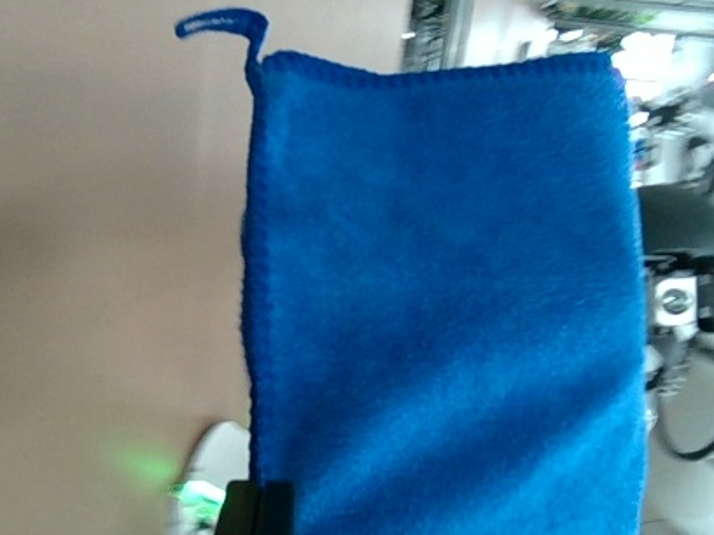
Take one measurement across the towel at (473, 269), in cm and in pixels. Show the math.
True size ≈ 11.7 cm
Endpoints: (244, 308), (640, 242)
Size in pixels = √((640 − 244)² + (308 − 242)²) = 401 px
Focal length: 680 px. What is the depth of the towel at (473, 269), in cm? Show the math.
Depth = focal length × true size ÷ size in pixels = 680 × 11.7 ÷ 401 = 19.8 cm
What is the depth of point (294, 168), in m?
0.191
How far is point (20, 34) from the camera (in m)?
0.501
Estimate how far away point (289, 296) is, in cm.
18.4
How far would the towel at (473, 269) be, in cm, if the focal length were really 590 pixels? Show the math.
Depth = focal length × true size ÷ size in pixels = 590 × 11.7 ÷ 401 = 17.2 cm
